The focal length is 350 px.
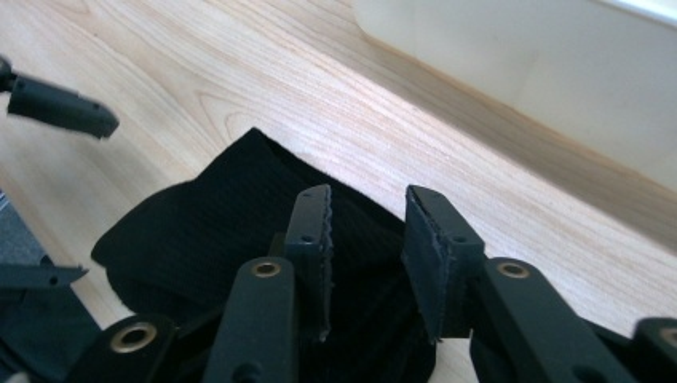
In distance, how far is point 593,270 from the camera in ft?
0.464

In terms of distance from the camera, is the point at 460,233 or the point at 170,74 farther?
the point at 170,74

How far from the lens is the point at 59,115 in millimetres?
166

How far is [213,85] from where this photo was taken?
21.7 centimetres

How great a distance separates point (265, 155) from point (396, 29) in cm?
9.1

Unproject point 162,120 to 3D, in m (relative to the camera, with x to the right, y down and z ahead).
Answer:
(-0.109, -0.045, 0.215)

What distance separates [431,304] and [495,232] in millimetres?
86

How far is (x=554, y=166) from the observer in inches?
6.22

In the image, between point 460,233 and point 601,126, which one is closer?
point 460,233

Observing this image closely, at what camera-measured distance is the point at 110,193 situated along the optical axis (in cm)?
20.3

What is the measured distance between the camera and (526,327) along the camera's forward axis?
2.14 inches

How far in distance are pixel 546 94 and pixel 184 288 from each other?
0.519 ft

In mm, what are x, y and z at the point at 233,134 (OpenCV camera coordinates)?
(-60, -33, 200)

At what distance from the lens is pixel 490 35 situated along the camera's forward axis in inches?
5.23

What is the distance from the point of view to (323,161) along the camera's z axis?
7.19 inches

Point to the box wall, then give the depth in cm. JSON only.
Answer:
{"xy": [542, 64], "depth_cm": 12.8}

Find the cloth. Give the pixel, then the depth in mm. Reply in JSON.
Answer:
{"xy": [198, 232], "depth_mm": 136}

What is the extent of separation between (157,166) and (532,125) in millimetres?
205

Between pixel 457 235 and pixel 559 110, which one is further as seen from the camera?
pixel 559 110
